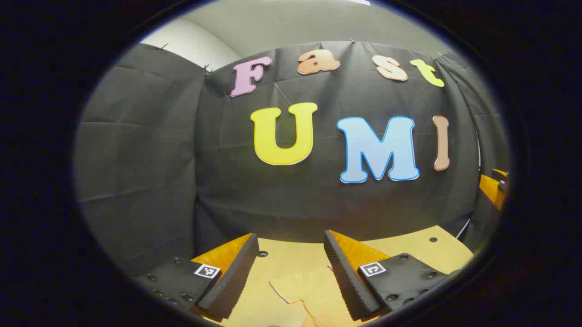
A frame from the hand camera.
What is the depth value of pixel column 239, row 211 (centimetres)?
75.8 cm
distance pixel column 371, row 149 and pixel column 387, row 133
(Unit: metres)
0.126 m
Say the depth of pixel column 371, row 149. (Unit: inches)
24.0 in
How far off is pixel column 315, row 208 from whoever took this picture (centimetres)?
66.4 cm
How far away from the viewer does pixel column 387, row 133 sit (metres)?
0.579 m
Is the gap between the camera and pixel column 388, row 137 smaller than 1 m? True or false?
true
